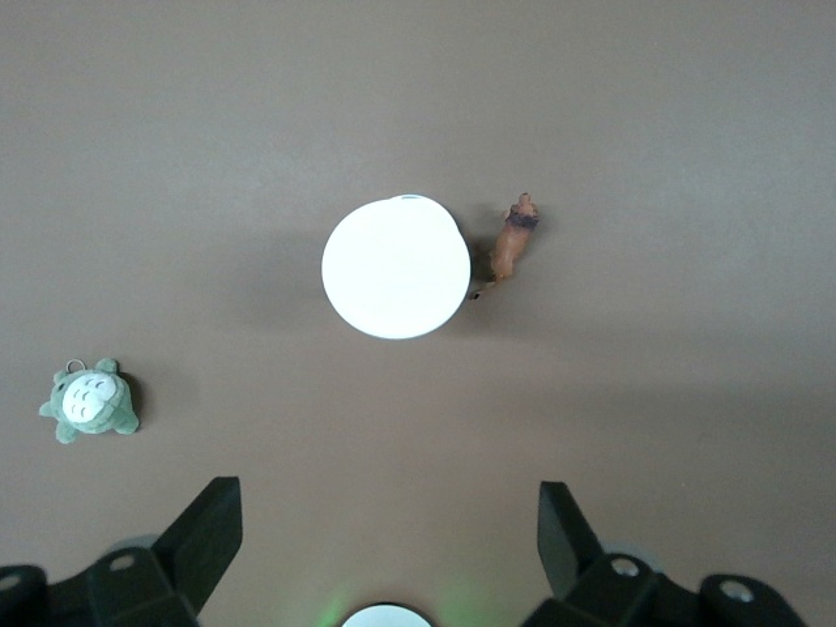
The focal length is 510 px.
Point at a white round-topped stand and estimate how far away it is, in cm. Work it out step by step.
Position in the image: (396, 265)
Endpoints: (330, 300), (462, 238)
Span in pixels = sqrt((462 - 330)**2 + (300 - 238)**2) = 146 px
Real span ~ 11.5 cm
Distance from the camera = focal length * real span / span in pixels = 510 * 11.5 / 146 = 40.2 cm
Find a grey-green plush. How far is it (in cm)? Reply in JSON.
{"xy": [89, 401], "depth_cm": 59.6}
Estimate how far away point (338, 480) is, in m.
0.661
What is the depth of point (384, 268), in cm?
39.4
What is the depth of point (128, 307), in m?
0.639
